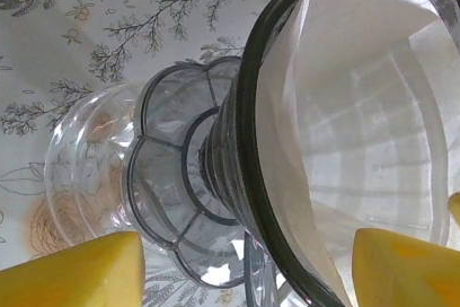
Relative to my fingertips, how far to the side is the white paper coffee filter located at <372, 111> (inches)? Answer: Right 1.9 in
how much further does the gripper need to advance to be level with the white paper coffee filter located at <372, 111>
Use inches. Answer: 3.1 in
